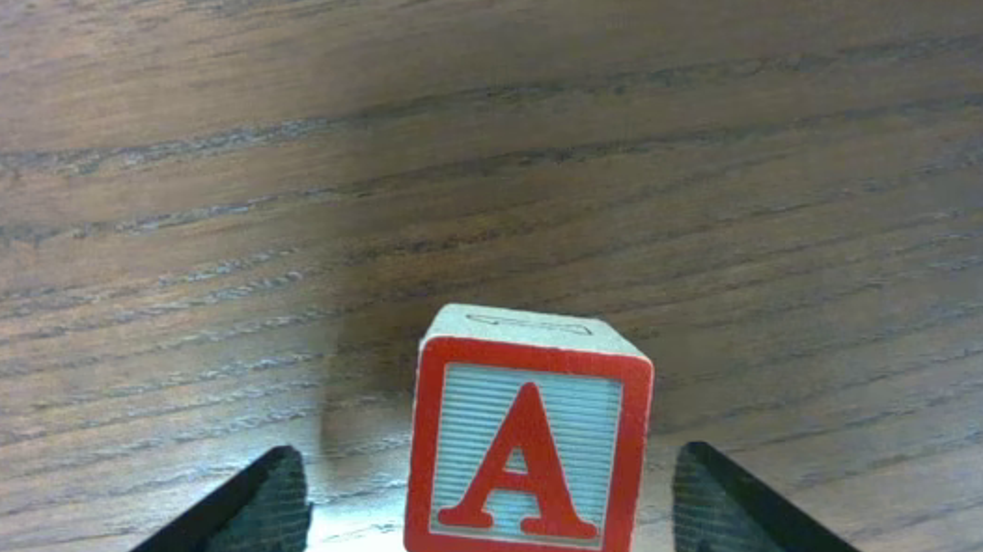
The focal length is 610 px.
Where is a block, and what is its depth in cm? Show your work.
Position in the image: (534, 379)
Edges: (415, 428), (641, 453)
Size in the image = √((641 - 415)² + (453 - 428)²) = 227 px
Real size ≈ 2.8 cm
Depth = focal length · real size / size in the image = 610 · 2.8 / 227 = 7.5 cm
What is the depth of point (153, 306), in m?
0.11
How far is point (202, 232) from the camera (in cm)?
10.5
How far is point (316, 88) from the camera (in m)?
0.10
